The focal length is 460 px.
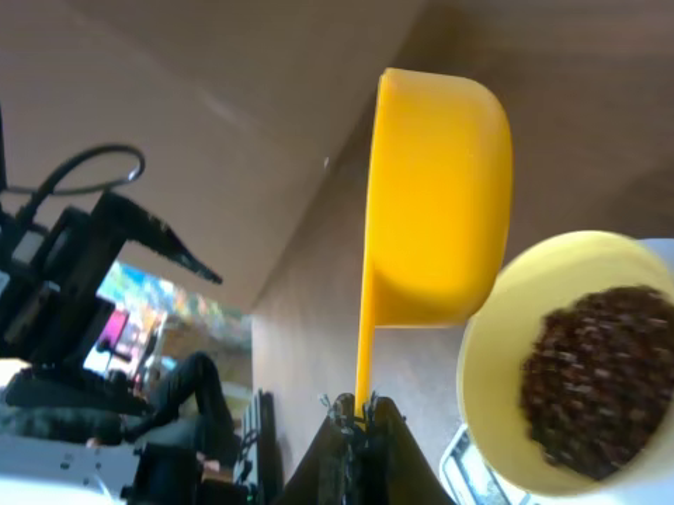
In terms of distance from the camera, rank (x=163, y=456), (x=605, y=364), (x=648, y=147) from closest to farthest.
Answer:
(x=605, y=364), (x=648, y=147), (x=163, y=456)

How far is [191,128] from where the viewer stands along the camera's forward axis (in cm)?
89.3

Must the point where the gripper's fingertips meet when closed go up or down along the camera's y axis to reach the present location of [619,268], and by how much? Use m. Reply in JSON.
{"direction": "up", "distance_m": 0.027}

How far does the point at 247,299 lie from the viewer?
3.442ft

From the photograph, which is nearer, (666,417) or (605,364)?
(666,417)

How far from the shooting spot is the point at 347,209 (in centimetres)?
76.9

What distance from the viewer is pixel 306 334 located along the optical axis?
702mm

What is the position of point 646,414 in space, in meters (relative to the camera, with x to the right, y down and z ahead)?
(0.132, 0.069, 0.183)

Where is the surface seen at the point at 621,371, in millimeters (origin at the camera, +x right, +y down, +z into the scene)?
(132, 55, 200)

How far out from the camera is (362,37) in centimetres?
87.3

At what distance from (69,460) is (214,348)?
2272mm

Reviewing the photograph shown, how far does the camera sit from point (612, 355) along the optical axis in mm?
207

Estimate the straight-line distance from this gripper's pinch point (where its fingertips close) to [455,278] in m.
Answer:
0.034

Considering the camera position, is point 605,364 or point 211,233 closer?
point 605,364

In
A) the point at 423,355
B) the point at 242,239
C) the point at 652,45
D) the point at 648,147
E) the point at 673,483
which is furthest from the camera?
the point at 242,239

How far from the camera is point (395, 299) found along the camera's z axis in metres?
0.097

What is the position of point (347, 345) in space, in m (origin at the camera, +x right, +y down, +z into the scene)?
(0.014, 0.116, 0.567)

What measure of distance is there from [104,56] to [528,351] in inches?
34.13

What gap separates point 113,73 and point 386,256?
90.3 centimetres

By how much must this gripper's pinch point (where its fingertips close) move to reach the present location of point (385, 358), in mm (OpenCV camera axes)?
(45, 77, 384)

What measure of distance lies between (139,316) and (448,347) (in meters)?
2.431

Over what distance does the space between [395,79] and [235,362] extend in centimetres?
276.6

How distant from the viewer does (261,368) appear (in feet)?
2.686

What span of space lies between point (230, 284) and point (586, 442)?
2.943ft

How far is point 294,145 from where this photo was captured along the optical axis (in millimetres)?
936

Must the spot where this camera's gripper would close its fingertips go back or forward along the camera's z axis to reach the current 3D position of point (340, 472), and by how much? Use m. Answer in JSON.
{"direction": "back", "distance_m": 0.031}

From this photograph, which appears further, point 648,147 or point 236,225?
point 236,225
